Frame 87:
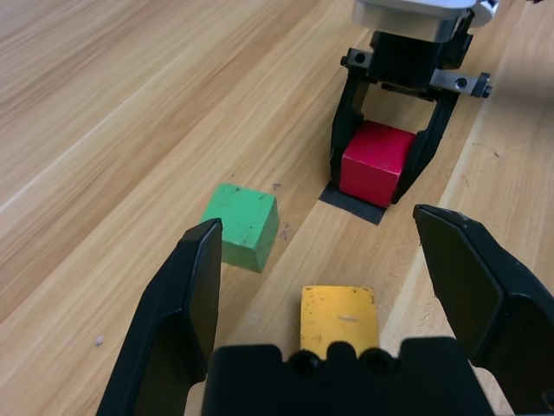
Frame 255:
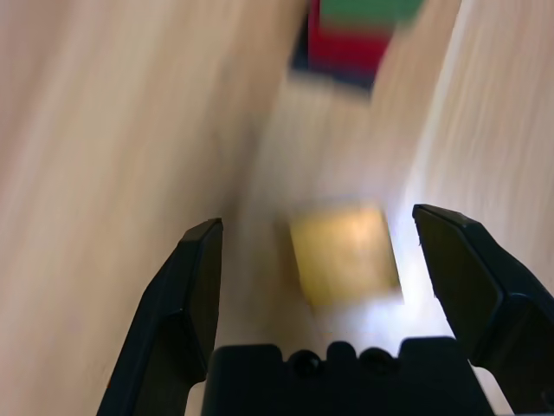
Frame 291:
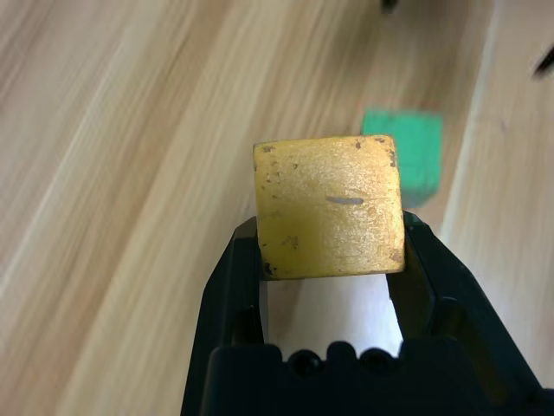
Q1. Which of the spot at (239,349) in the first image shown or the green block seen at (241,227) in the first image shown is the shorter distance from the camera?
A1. The spot at (239,349) in the first image shown.

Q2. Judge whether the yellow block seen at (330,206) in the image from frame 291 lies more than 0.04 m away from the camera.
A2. Yes.

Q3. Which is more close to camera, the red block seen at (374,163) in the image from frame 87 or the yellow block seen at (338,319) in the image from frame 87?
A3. The yellow block.

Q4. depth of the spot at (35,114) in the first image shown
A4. 0.327 m.

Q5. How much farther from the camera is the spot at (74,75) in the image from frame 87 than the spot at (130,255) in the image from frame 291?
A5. 0.099 m.

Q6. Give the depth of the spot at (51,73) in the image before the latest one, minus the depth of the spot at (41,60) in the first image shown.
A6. -0.171 m.

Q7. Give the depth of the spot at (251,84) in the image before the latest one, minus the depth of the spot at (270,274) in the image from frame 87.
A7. -0.036 m.

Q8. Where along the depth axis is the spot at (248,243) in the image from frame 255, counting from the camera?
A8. 0.187 m.

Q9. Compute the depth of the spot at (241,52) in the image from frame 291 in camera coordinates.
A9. 0.301 m.

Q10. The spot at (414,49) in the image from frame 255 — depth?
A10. 0.193 m.

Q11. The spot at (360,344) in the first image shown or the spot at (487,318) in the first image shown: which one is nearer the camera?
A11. The spot at (487,318) in the first image shown.

